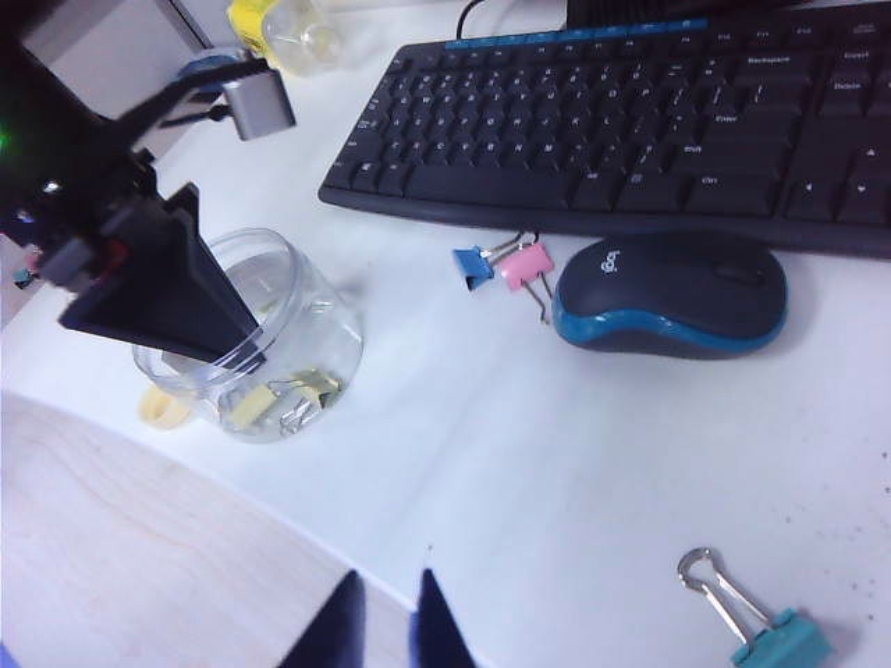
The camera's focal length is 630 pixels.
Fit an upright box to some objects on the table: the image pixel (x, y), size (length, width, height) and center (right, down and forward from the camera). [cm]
1. black blue computer mouse: [702, 295]; [9.3, 5.1, 3.8]; [9.4, -1.4, 27.4] cm

